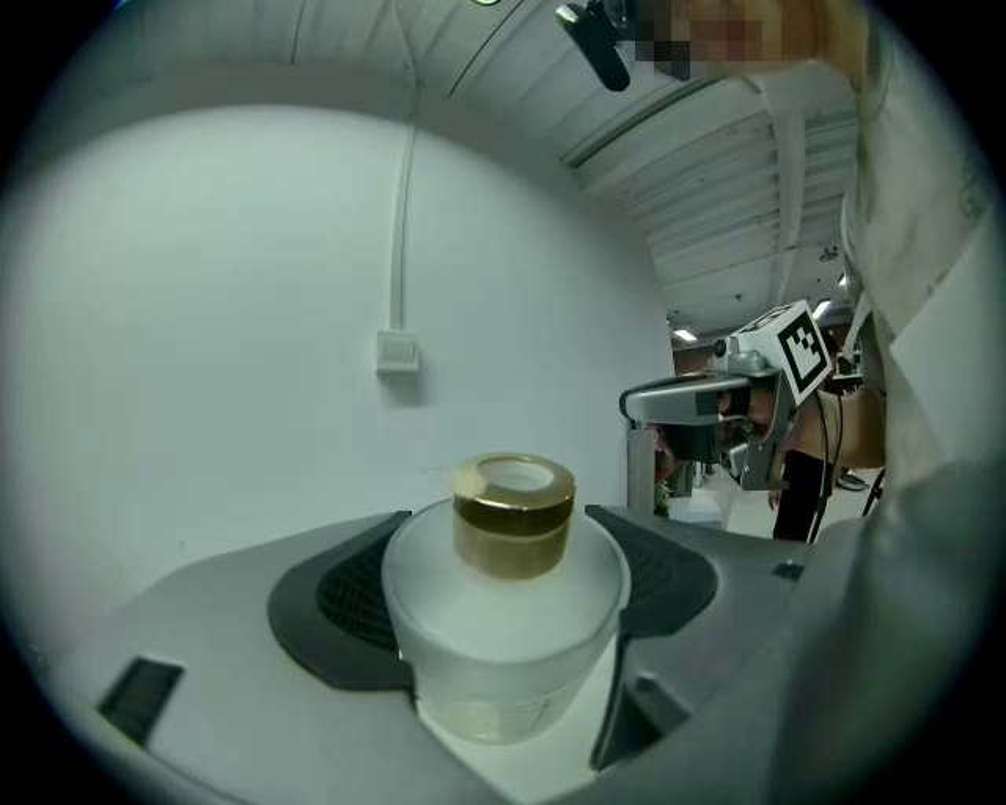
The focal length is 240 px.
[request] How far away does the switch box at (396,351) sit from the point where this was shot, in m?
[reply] 0.437 m
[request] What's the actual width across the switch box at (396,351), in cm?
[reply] 8.0 cm
